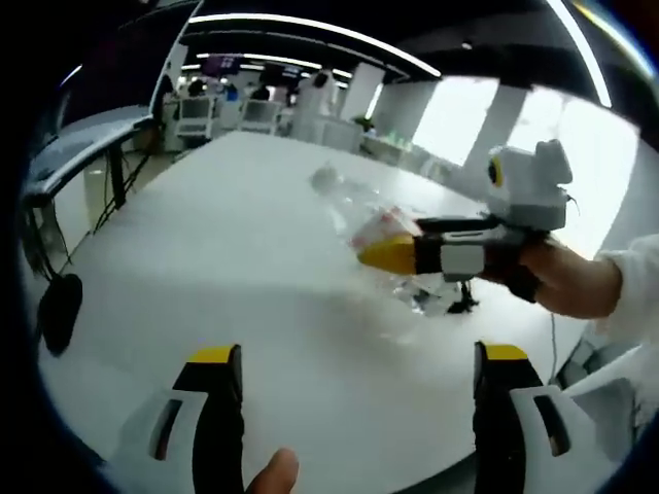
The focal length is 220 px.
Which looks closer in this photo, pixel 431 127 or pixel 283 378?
pixel 283 378

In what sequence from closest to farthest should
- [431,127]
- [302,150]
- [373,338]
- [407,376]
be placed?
[407,376]
[373,338]
[302,150]
[431,127]

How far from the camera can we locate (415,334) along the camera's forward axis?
0.802 feet

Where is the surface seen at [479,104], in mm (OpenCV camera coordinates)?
(2054, -2391, 2441)

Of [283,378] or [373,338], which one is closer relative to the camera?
[283,378]

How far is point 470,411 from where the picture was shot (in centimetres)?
16.9

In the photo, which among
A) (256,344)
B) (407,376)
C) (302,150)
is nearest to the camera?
(256,344)

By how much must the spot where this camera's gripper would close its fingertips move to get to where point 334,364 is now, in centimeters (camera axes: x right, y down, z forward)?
(-1.3, 5.2, 5.9)

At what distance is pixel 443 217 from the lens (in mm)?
213

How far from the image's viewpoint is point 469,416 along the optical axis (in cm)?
16.4

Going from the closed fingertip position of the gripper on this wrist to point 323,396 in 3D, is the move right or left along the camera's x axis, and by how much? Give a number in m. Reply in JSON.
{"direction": "left", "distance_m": 0.020}

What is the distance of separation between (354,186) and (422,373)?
0.20 m

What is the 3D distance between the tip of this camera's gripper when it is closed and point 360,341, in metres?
0.10

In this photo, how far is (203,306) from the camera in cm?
17.7

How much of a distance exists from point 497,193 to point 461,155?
3.52 m

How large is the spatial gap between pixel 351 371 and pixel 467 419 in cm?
14.6

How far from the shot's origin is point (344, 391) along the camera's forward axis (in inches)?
6.46

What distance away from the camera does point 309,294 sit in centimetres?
24.3

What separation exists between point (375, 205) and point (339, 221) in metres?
0.04

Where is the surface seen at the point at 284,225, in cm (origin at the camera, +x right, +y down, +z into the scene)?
(-10.5, -4.4, 33.4)

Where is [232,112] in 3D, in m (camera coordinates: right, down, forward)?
(-2.403, -2.852, 3.256)

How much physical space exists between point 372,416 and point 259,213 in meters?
0.33

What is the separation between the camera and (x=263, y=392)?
0.457 feet

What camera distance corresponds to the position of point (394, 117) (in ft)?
15.27

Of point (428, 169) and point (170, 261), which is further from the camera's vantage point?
point (428, 169)

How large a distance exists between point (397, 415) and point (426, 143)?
441.1 cm

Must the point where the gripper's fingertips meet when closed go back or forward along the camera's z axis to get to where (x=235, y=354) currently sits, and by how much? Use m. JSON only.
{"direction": "back", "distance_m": 0.035}
